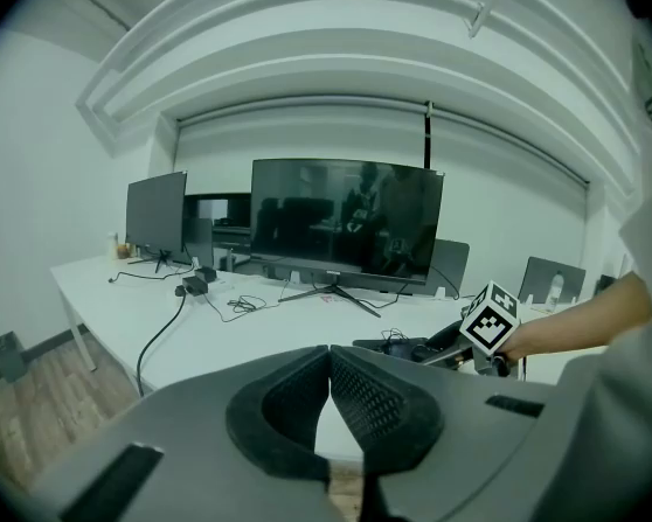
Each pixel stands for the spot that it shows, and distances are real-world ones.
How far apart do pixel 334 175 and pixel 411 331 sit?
51.2 cm

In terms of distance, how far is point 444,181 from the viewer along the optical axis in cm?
82.1

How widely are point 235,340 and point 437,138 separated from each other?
4.198 ft

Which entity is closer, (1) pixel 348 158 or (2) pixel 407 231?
(2) pixel 407 231

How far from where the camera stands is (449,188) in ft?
2.704

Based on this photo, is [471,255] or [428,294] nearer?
[428,294]

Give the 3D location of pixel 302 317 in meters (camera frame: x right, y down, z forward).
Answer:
(-0.069, 0.163, 0.498)

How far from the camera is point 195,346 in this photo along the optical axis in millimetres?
315

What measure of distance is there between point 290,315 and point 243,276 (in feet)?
1.302

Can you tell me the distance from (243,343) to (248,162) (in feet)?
3.409

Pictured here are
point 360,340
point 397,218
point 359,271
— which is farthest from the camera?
point 359,271

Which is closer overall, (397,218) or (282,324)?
(282,324)

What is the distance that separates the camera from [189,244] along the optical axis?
78.7 cm

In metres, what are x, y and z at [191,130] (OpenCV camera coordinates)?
(-1.031, -0.996, 0.961)

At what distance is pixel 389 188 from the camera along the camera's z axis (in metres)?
0.488

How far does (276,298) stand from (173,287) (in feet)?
1.365

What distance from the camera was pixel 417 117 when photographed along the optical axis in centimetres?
76.9

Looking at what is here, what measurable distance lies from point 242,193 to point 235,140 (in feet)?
1.220

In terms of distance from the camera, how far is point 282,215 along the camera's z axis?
22.02 inches

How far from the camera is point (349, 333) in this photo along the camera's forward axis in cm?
44.0

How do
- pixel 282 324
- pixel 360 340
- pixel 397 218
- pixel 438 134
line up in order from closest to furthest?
pixel 360 340 < pixel 282 324 < pixel 397 218 < pixel 438 134

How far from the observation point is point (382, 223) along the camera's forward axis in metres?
0.517

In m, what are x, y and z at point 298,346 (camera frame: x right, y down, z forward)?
(-0.062, 0.193, 0.376)
